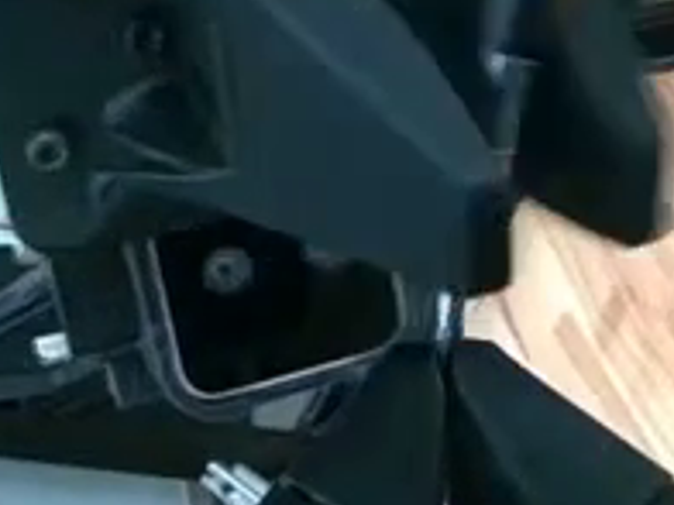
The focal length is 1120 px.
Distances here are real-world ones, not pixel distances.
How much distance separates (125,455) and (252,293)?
0.570 m

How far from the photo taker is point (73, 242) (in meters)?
0.147

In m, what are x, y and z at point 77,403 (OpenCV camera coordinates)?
(-0.162, 0.094, 0.701)

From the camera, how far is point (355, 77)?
3.98 inches

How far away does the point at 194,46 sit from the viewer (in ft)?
0.421

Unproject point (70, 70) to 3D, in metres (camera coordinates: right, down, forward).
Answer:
(-0.033, -0.022, 0.136)

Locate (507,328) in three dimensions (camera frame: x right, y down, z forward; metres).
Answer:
(0.101, 0.044, 0.665)

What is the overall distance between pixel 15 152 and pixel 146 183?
0.66 inches

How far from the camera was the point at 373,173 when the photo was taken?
0.338ft

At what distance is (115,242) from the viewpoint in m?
0.149

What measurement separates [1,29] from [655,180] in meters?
0.078

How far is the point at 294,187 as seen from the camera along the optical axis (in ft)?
0.376

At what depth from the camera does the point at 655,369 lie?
21.48 inches

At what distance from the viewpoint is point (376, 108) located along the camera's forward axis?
9.9 cm

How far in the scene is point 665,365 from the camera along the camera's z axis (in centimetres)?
53.8
